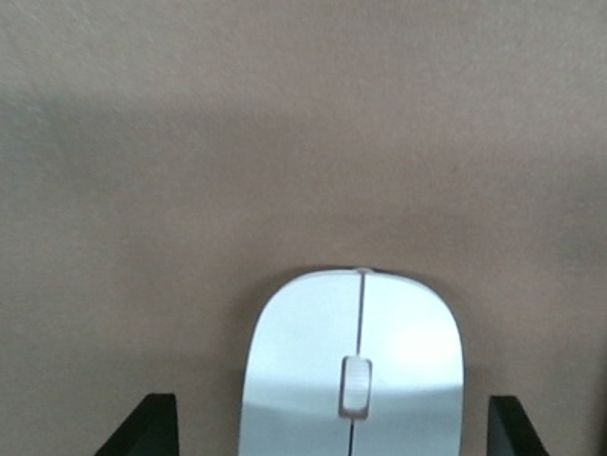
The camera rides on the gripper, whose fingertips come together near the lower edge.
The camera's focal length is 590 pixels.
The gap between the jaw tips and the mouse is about 2.6 centimetres.
